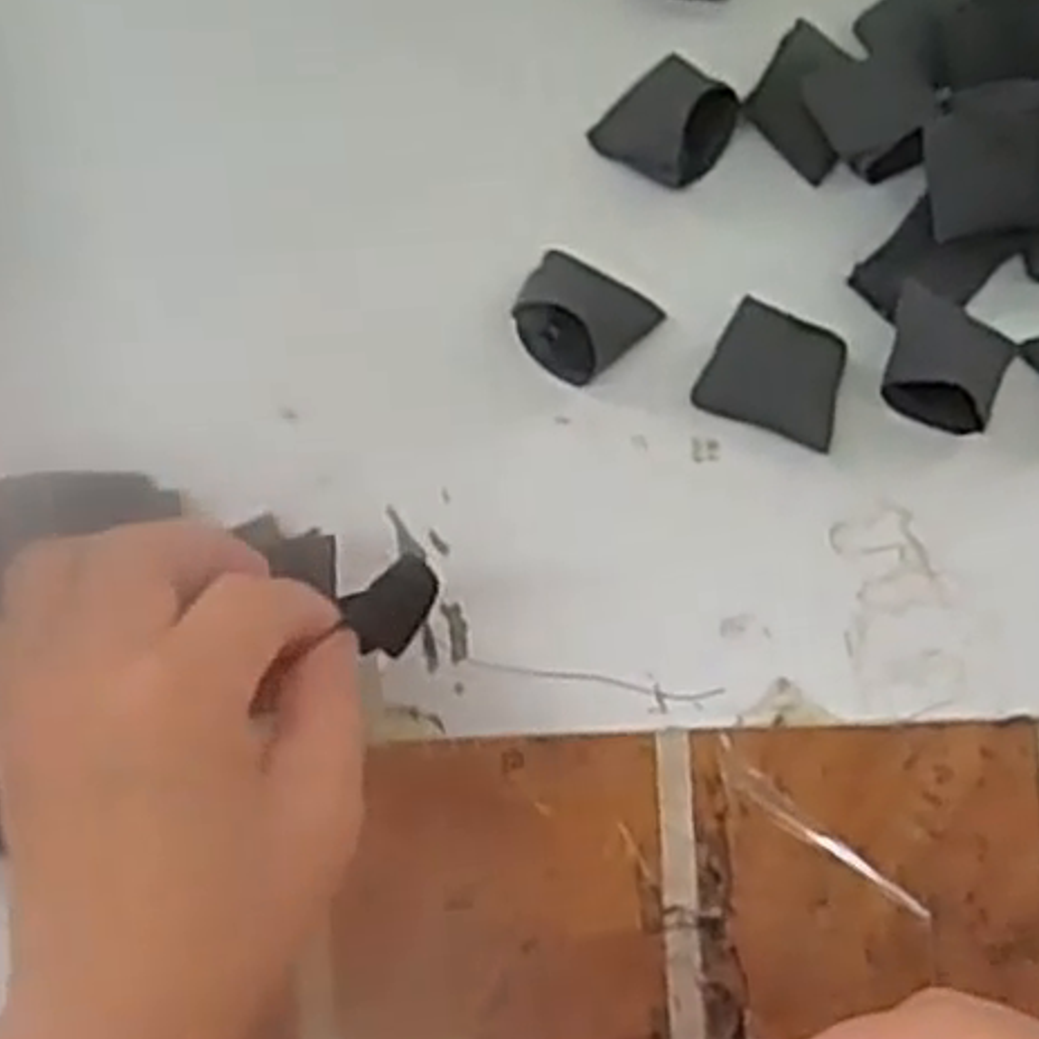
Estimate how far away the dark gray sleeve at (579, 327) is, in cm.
44.8
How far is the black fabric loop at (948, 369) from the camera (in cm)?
43.9
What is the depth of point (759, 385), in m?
0.43
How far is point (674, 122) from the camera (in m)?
0.46
